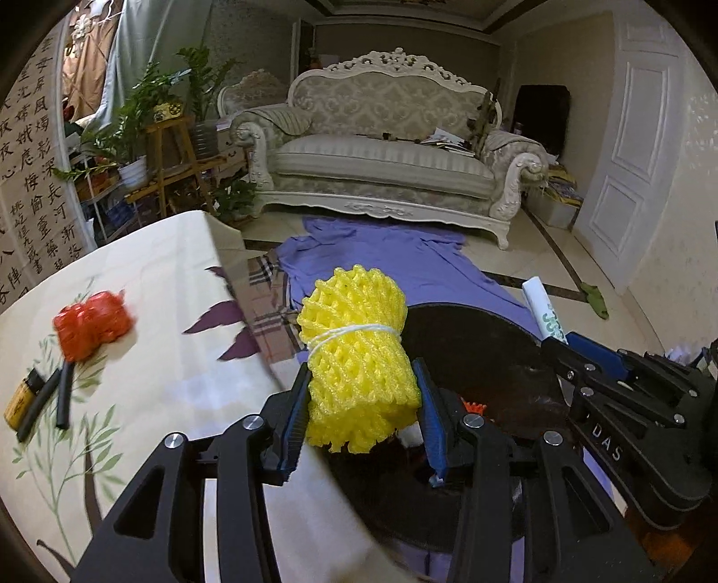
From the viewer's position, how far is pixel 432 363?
33.6 cm

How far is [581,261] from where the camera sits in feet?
5.293

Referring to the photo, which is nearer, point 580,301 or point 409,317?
point 409,317

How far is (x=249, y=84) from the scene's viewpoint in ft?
7.736

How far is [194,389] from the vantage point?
0.476 ft

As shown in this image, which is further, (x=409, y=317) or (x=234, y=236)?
(x=234, y=236)

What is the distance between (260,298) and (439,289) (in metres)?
0.777

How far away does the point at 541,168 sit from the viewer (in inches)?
46.66

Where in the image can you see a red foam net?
[92,323]

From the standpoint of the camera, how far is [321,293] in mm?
125

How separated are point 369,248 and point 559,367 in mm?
1315

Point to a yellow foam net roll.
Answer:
[357,359]

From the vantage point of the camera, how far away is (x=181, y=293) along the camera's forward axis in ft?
0.679

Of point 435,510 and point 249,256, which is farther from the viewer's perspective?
point 249,256

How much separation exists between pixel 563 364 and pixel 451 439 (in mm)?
99

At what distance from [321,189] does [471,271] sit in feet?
3.115

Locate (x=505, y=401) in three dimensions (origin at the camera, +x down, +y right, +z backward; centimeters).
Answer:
(12.8, 18.2, -30.3)

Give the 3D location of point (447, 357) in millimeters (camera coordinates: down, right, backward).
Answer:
(71, 107, -334)

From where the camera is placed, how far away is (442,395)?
90 mm
